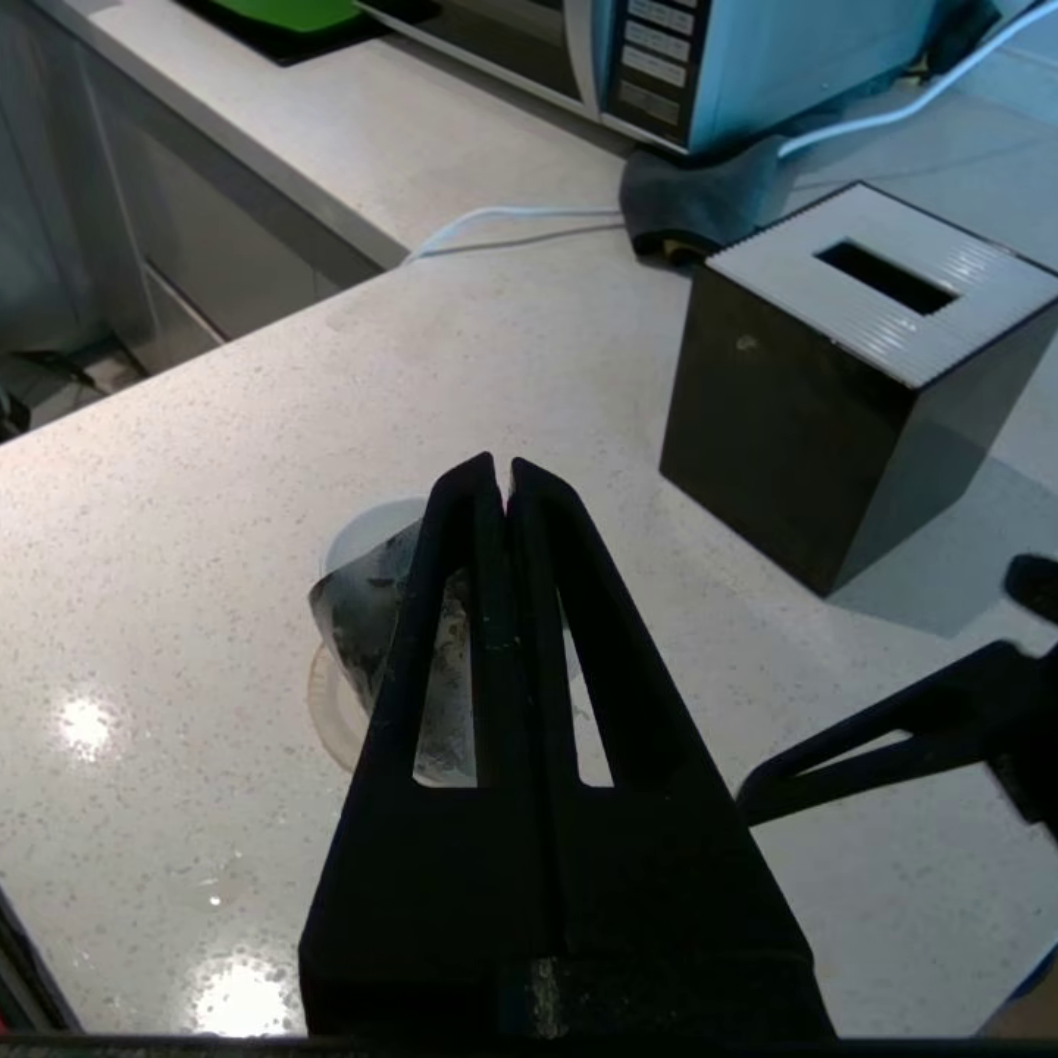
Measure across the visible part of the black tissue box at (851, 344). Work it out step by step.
Real size ≈ 19.6 cm
Opposite edges: (743, 538), (927, 211)
Apparent size = sqrt((927 - 743)^2 + (538 - 211)^2) = 375 px
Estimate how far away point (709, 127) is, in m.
0.748
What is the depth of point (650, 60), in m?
0.727
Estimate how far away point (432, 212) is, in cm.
81.6
